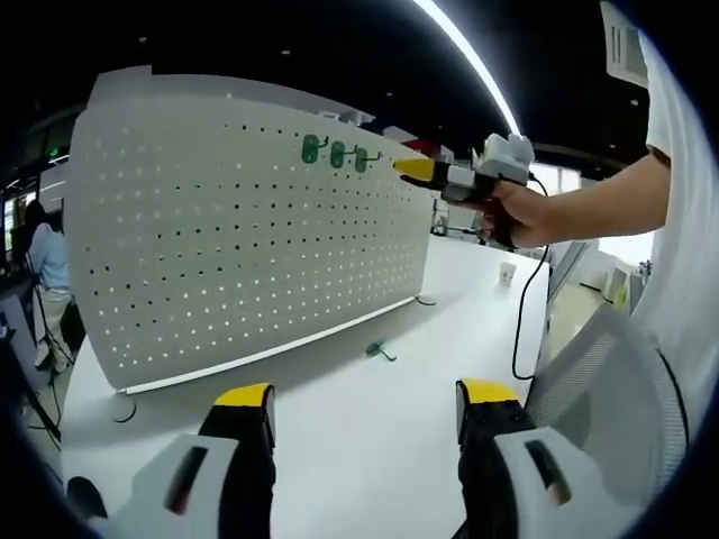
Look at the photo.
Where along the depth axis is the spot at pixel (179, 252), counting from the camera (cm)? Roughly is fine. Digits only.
22

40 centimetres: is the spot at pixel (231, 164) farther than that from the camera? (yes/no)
no

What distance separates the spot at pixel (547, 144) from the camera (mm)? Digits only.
3157

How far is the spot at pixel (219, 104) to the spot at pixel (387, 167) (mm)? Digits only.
320

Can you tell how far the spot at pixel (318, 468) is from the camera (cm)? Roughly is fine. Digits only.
18

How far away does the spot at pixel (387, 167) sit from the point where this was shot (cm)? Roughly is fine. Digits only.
42

